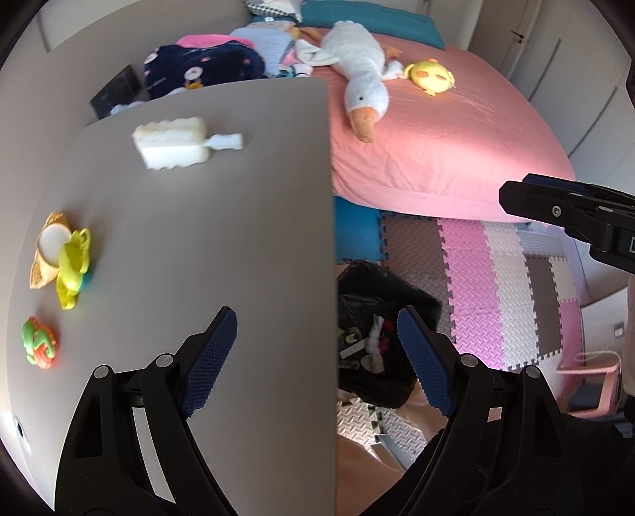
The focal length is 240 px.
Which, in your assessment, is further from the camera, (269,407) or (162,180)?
(162,180)

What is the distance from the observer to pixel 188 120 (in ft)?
0.595

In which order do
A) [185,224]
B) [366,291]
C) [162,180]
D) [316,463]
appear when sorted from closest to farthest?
[316,463] → [185,224] → [162,180] → [366,291]

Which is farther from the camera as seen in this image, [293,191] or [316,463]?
[293,191]

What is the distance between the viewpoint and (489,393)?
5.3 centimetres

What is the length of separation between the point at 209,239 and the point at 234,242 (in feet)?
0.071

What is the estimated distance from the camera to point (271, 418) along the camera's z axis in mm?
128

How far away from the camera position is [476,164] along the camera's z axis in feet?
2.430

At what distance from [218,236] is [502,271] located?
1278 millimetres

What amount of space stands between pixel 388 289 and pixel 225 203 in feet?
2.276

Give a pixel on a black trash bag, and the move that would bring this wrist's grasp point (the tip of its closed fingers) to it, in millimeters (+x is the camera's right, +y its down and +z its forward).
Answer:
(380, 302), offset (229, 148, 740)

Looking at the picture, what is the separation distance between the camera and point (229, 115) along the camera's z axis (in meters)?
0.245

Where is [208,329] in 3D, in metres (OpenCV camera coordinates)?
(-0.046, 0.032, 0.091)

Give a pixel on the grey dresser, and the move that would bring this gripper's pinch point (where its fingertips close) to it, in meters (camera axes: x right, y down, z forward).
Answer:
(237,246), offset (-0.060, -0.039, 0.046)

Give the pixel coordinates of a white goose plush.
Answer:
(363,87)

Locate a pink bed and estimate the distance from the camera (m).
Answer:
(435, 138), 0.696 m

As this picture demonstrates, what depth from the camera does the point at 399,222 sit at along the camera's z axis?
1059 millimetres

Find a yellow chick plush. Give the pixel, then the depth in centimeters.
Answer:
(430, 75), 74.0 centimeters

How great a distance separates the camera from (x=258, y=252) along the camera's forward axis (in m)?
0.175

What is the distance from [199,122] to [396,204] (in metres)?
0.903

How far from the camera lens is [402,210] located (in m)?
1.013

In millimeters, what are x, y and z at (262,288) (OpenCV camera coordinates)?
(-39, 25, 164)
